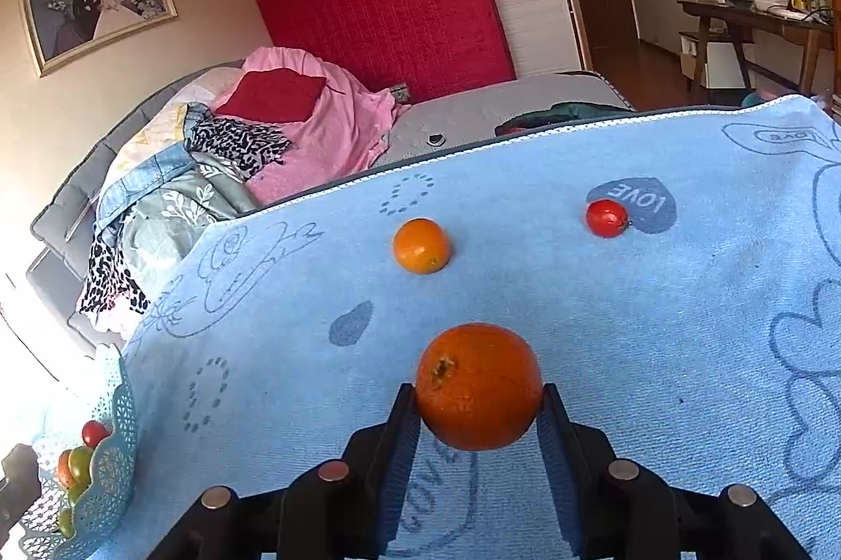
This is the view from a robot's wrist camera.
> Leaving out the nearer of the large orange @ 478,385 and the red tomato @ 605,218 to the camera, is the red tomato @ 605,218 the one left?
Yes.
> Would the test x > width / 2 evaluate to true for the blue towel @ 707,326?
Yes.
> Would it be a mistake to say the large orange @ 478,385 is farther from the camera than the red tomato @ 605,218?
Yes.
> Does a band rising from the image's bottom edge touch the large orange @ 478,385 before it touches the red tomato @ 605,218?
Yes.
> Which half of the photo should I crop off to keep the part of the blue towel @ 707,326, right or left?
Left.
